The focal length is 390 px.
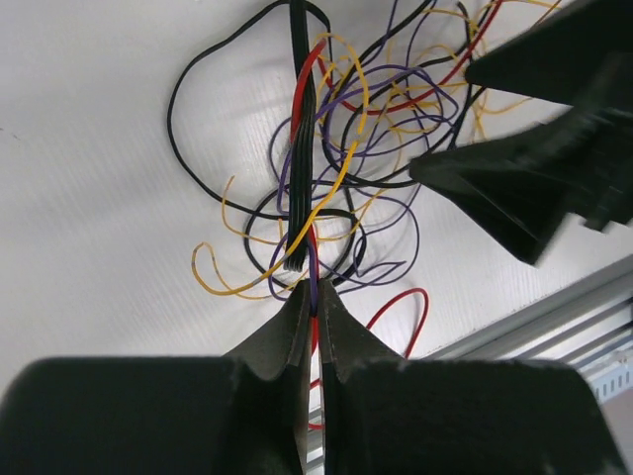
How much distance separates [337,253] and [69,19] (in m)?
0.215

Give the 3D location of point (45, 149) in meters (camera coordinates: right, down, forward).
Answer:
(-0.158, -0.054, 0.222)

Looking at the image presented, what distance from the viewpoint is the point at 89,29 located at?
21.4 cm

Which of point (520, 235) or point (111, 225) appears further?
point (111, 225)

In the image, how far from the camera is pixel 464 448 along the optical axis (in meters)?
0.028

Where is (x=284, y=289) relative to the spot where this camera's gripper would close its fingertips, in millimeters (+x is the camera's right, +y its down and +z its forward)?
(-24, 17, 138)

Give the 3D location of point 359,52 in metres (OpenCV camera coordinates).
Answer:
(0.027, -0.128, 0.259)

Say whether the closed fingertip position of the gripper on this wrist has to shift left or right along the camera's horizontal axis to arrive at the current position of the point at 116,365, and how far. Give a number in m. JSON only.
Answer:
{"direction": "left", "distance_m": 0.016}

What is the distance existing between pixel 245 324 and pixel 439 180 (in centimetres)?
17.1

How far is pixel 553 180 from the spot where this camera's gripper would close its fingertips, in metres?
0.102

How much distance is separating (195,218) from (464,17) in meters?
0.236

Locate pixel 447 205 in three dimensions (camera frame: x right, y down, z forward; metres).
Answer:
(0.103, -0.031, 0.310)

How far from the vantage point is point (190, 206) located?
253 mm

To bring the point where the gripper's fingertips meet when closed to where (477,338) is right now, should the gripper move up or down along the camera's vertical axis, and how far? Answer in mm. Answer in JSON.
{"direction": "down", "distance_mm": 71}

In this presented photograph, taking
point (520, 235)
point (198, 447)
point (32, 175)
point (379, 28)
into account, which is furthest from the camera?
point (379, 28)

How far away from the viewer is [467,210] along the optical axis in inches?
7.90

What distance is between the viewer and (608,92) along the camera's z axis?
0.107 meters

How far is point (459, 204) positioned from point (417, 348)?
0.178m

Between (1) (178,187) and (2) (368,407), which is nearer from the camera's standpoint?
(2) (368,407)

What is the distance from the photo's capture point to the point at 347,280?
11.82 inches

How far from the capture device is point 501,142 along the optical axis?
15.9 centimetres

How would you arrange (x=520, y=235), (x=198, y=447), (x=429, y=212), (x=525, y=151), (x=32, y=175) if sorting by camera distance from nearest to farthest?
(x=198, y=447) → (x=525, y=151) → (x=520, y=235) → (x=32, y=175) → (x=429, y=212)

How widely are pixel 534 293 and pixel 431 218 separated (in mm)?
143

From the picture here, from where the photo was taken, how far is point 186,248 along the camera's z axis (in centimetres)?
25.9

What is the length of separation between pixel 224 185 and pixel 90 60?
0.332 feet

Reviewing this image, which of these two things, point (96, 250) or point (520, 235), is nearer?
point (520, 235)

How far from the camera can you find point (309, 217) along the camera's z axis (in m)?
0.136
